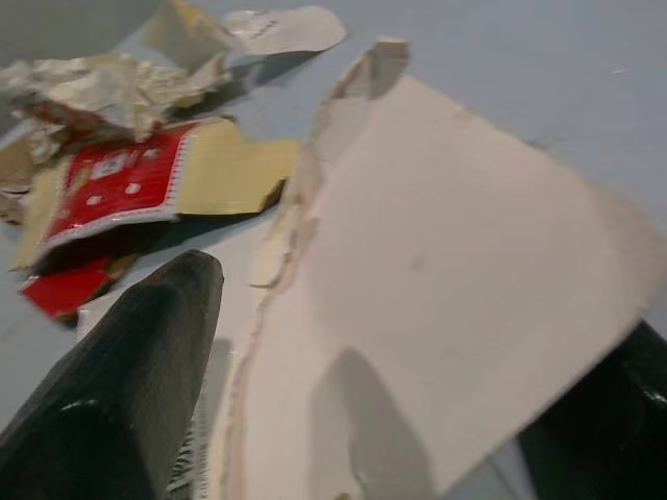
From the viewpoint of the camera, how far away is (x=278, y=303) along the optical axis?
0.439ft

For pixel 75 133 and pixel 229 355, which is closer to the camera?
pixel 229 355

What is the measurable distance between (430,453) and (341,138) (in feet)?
0.342

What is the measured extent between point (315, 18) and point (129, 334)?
0.879 feet

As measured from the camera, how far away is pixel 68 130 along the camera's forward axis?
0.231m

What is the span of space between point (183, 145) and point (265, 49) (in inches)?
4.02

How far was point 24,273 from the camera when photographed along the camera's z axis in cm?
21.9

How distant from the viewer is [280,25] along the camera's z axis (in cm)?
27.6

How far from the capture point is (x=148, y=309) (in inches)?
2.68

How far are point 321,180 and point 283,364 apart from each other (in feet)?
0.224

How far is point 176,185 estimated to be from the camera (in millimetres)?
182

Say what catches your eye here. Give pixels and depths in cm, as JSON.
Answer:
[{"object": "cardboard", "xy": [448, 271], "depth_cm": 10.6}]

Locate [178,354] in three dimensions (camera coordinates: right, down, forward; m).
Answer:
(-0.026, 0.019, 0.072)

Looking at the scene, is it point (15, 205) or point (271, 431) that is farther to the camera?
point (15, 205)

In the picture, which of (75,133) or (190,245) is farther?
(75,133)

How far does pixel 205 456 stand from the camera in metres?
0.105

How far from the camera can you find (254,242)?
159mm

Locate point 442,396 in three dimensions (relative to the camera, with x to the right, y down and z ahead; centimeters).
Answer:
(2.2, 3.1, 8.5)
